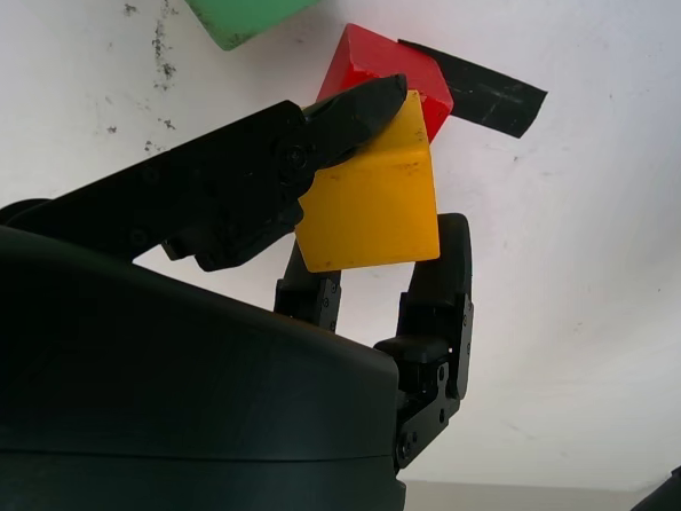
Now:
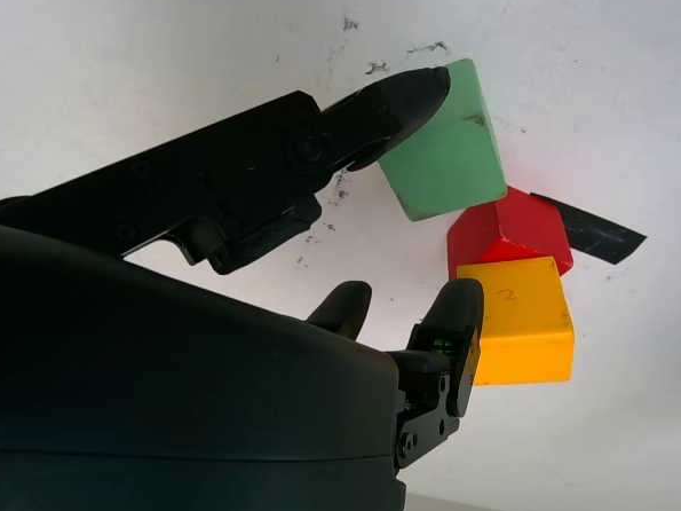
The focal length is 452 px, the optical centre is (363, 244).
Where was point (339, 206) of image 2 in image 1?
[170, 90]
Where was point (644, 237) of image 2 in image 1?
[544, 94]
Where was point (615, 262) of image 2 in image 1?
[518, 135]
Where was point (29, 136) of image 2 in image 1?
out of view
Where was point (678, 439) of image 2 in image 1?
[623, 361]
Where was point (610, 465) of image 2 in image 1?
[563, 405]
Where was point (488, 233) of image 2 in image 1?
[339, 73]
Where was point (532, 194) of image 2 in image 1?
[401, 41]
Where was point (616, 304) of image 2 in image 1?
[530, 194]
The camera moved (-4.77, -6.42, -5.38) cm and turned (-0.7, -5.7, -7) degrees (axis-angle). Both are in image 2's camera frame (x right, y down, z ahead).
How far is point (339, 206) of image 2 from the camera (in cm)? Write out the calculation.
Match in image 1: (170, 90)
Lens distortion: small
With the camera's turn undone = (170, 90) rotated by (0.7, 5.7, 7) degrees = (240, 70)
Disparity in y = 70 - 206 = -136 px
Pixels from centre = 70 - 244 = -174 px
Depth = (focal length × move down - pixels from centre × move ahead) / disparity = (452 × (-6.42) - (-174) × (-5.38)) / (-136) = (-2901.84 - 936.12) / (-136) = -3837.96 / (-136) = 28.2 cm
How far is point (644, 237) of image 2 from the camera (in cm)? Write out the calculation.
Match in image 1: (544, 94)
Lens distortion: small
With the camera's turn undone = (544, 94) rotated by (0.7, 5.7, 7) degrees = (618, 108)
Disparity in y = 108 - 237 = -129 px
Pixels from centre = 108 - 244 = -136 px
Depth = (focal length × move down - pixels from centre × move ahead) / disparity = (452 × (-6.42) - (-136) × (-5.38)) / (-129) = (-2901.84 - 731.68) / (-129) = -3633.52 / (-129) = 28.2 cm
